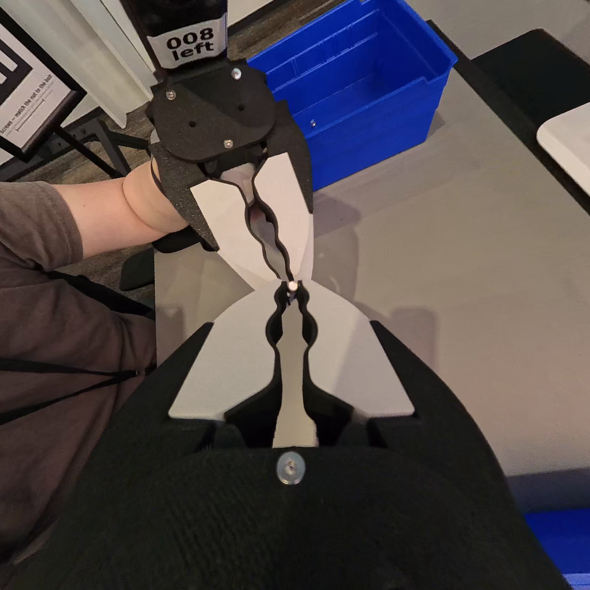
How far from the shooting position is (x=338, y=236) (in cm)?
35.4

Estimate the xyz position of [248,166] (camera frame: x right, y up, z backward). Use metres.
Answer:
(-0.032, 0.088, -0.169)

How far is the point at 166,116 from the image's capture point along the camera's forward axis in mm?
143

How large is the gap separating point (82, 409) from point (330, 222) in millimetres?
426

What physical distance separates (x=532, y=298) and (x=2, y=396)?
0.584 meters

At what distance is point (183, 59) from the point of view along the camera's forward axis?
0.136m

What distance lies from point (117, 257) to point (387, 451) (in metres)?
1.979

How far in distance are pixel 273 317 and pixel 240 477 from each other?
5.7cm

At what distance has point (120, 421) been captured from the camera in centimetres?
6.2

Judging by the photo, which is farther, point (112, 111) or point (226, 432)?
point (112, 111)

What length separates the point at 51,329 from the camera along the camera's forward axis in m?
0.327

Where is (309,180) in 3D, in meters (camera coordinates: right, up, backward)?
(0.009, 0.072, -0.155)

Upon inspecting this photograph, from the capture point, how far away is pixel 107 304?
25.76 inches

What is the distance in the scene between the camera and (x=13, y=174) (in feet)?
5.048

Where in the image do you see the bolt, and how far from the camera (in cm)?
[292,285], 13.6 cm

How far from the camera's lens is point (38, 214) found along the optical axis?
12.54 inches

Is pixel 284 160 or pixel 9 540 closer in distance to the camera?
pixel 284 160

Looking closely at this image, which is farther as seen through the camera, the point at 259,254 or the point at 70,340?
the point at 70,340
